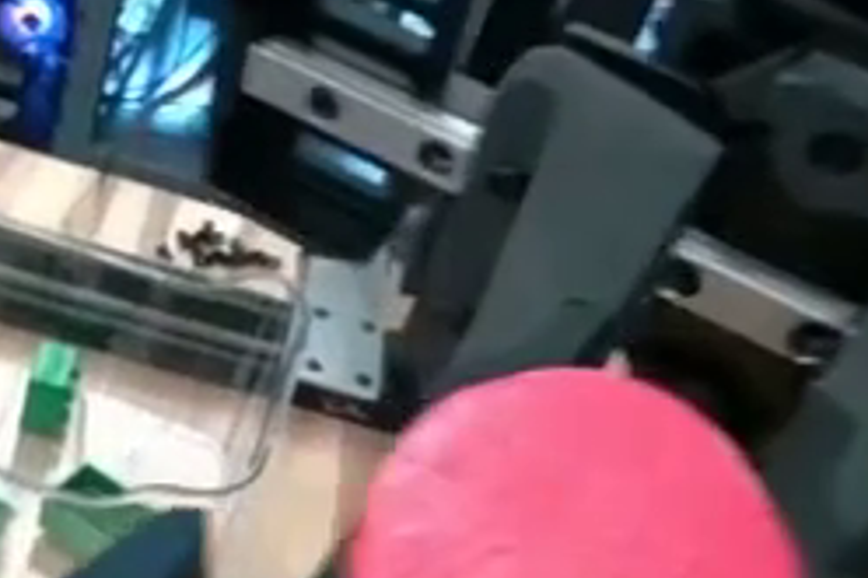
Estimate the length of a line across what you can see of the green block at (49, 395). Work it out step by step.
Actual size ≈ 4.8 cm
Endpoints: (40, 436), (62, 345)
Size in pixels = √((62 − 40)² + (436 − 345)²) = 94 px
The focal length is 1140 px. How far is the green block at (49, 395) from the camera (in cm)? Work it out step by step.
Distance from the camera = focal length × actual size / size in pixels = 1140 × 4.8 / 94 = 58.2 cm
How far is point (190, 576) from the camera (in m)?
0.095
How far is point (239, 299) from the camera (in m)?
0.687
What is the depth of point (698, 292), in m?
0.167
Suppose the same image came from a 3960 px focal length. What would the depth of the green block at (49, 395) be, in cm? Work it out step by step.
Distance from the camera = focal length × actual size / size in pixels = 3960 × 4.8 / 94 = 202.2 cm
